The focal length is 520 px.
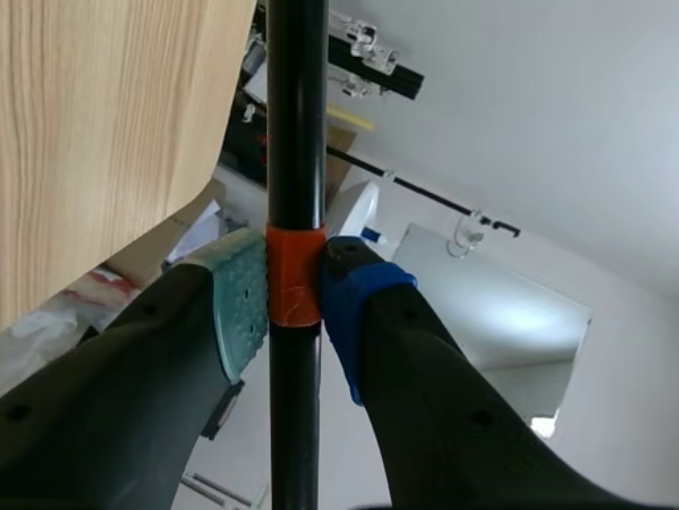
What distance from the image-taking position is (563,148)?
1.787 meters

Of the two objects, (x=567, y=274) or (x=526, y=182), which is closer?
(x=526, y=182)

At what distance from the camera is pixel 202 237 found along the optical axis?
1.946 m

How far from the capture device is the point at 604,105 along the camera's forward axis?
1.533 metres

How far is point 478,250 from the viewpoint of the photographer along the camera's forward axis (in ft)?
7.933

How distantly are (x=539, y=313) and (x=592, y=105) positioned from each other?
42.36 inches

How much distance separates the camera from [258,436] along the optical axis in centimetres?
232.3

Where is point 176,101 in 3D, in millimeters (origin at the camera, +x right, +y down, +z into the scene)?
(-114, -107, 356)

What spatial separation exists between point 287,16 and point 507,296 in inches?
94.86

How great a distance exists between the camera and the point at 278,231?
119 mm

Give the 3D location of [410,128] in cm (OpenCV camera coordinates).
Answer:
(29.4, -52.5, 213.6)

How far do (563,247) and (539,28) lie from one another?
4.019ft

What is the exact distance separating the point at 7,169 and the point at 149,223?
6.44 inches

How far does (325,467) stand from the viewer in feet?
7.282

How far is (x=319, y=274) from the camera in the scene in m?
0.124

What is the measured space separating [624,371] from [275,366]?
2509mm

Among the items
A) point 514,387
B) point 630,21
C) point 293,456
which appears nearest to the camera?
point 293,456

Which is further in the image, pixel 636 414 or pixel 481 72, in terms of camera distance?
pixel 636 414

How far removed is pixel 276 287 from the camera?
0.123 m

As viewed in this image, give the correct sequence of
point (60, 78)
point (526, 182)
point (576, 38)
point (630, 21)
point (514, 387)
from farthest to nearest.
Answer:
point (514, 387) > point (526, 182) > point (576, 38) > point (630, 21) > point (60, 78)

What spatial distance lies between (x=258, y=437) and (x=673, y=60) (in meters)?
2.070

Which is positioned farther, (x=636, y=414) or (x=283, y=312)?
(x=636, y=414)

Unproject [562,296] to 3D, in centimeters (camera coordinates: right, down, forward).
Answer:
(101.3, 18.9, 234.4)
